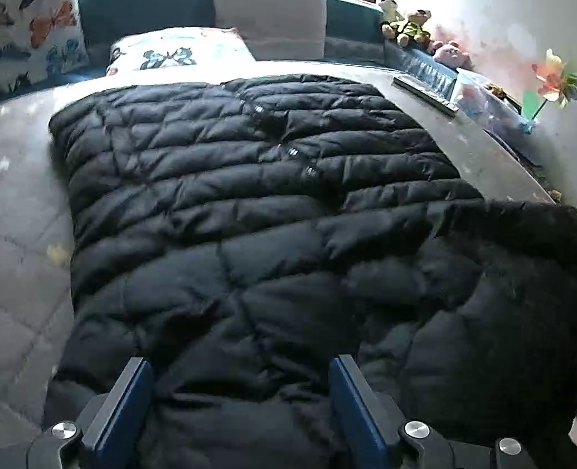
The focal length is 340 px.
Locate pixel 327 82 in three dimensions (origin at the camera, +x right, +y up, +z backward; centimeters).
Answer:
(7.1, 25.4, -53.3)

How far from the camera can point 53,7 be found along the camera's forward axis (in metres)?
1.037

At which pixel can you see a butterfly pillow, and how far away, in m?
(22,40), 1.018 m

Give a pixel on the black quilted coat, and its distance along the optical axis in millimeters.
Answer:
(268, 218), 264 millimeters

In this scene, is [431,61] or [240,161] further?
[431,61]

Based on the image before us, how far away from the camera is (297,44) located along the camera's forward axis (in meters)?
1.740

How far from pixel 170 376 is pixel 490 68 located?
2.157 m

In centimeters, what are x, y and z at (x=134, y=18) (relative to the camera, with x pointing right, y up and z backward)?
(-70.8, 110.6, -134.0)

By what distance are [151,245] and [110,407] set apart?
0.498 feet

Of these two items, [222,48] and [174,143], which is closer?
[174,143]

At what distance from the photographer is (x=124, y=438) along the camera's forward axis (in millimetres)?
74

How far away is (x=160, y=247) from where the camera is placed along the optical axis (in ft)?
0.710

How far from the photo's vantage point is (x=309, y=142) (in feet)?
1.244

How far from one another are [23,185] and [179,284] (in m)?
0.247

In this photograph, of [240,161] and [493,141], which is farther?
[493,141]

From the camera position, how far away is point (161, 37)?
129.9 centimetres

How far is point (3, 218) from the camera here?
243 millimetres

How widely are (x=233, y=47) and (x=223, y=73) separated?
3.370 feet

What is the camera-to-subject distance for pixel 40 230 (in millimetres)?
248
